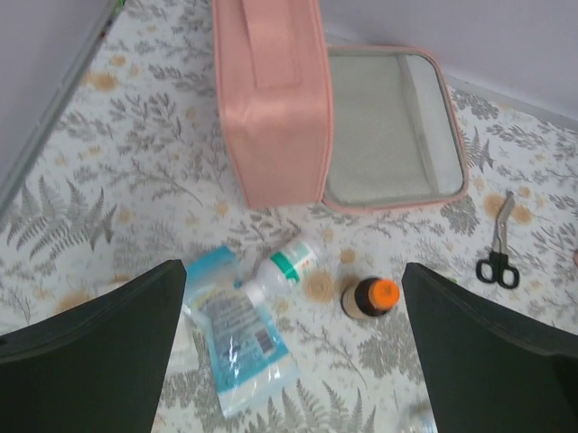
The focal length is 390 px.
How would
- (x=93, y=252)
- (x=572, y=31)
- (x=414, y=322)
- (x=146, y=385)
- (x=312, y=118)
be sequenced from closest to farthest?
(x=146, y=385) < (x=414, y=322) < (x=312, y=118) < (x=93, y=252) < (x=572, y=31)

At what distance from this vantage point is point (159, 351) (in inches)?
4.86

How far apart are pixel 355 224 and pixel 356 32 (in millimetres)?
303

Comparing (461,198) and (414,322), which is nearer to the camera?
(414,322)

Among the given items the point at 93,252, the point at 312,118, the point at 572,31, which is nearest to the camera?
the point at 312,118

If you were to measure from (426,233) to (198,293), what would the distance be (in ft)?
1.01

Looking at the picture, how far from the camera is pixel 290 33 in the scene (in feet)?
0.96

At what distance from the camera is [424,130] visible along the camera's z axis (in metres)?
0.55

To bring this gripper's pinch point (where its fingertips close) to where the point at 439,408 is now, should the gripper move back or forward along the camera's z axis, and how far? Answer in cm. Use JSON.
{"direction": "back", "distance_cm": 3.8}

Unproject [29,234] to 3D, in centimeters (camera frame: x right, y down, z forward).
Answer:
(-29.8, 2.0, 45.1)

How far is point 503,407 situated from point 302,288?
403 millimetres

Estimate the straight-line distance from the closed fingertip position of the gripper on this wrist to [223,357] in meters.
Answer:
0.31

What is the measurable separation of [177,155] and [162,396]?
0.29 metres

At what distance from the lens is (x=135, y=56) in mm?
539

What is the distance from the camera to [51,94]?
50.5 centimetres

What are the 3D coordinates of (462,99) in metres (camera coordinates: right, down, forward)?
(0.271, -0.183, 0.597)

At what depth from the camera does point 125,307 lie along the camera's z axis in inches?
3.95

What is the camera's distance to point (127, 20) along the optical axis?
1.817 ft

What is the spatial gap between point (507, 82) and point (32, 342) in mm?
700

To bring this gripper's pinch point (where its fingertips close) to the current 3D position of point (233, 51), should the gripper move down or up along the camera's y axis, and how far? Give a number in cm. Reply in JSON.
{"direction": "up", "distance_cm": 14.5}

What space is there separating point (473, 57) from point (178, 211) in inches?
19.06

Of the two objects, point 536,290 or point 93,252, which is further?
point 536,290

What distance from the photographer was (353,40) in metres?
0.60

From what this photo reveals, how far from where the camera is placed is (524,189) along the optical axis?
0.56m

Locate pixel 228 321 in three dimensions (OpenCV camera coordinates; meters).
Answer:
(-0.066, 0.115, 0.426)

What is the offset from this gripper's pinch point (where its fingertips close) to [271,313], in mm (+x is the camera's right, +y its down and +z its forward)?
(-23, 95, 312)
